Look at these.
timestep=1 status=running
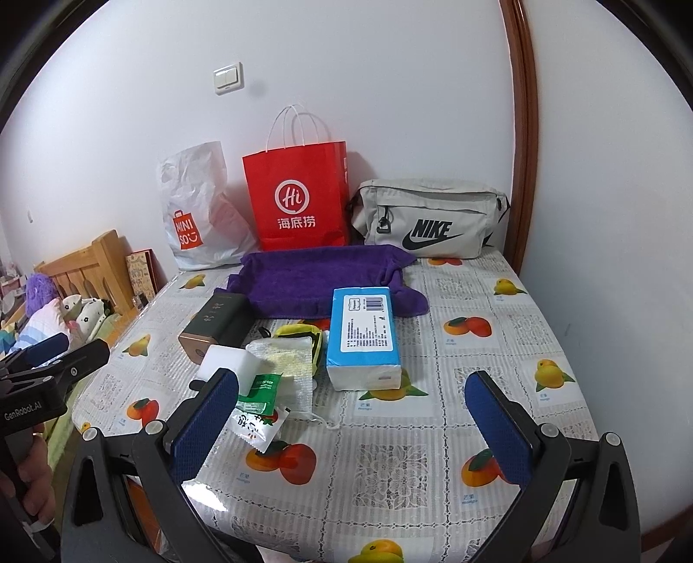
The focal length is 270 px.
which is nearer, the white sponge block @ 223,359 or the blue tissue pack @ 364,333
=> the white sponge block
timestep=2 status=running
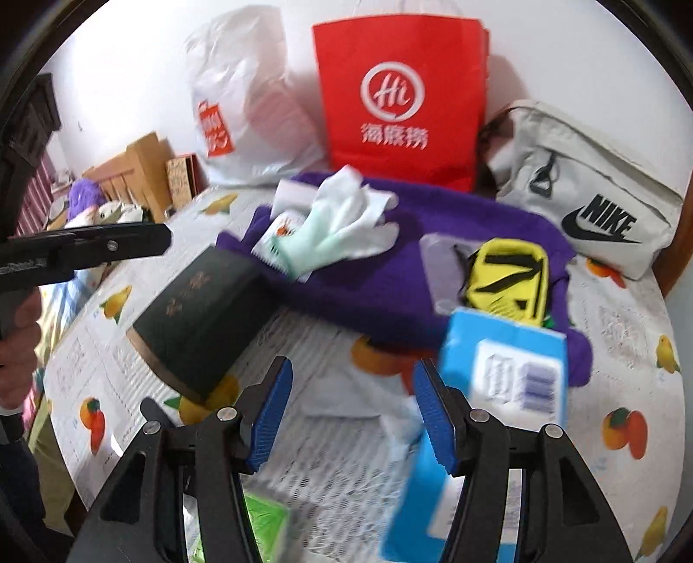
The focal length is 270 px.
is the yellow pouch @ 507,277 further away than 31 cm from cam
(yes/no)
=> no
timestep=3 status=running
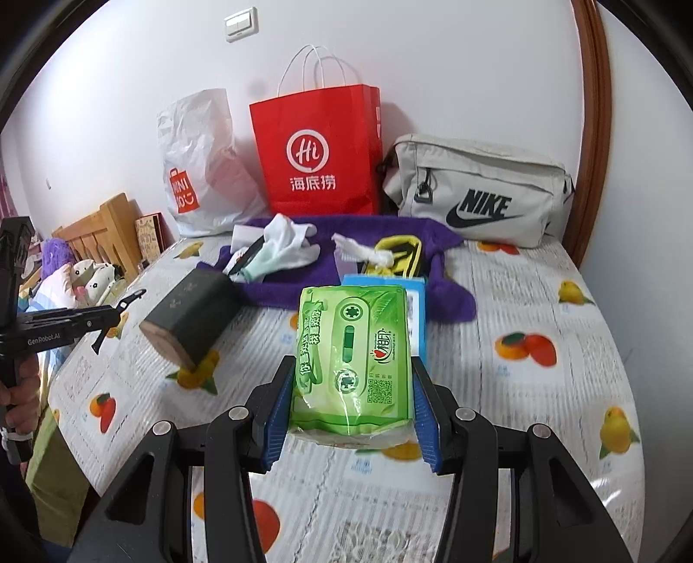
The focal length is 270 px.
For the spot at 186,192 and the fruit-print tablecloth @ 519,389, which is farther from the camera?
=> the spot at 186,192
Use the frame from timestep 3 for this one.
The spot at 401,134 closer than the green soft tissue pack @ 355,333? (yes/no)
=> no
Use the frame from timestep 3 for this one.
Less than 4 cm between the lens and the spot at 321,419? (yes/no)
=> no
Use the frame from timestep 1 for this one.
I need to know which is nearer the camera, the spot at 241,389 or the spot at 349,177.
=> the spot at 241,389
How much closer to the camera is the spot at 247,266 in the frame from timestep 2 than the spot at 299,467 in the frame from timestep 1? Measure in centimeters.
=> 4.5 cm
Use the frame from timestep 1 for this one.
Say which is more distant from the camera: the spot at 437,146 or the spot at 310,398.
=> the spot at 437,146
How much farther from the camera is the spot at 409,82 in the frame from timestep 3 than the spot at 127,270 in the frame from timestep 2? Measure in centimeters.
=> 8.8 cm
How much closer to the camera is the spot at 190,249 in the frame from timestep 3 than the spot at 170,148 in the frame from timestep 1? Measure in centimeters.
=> 9.7 cm
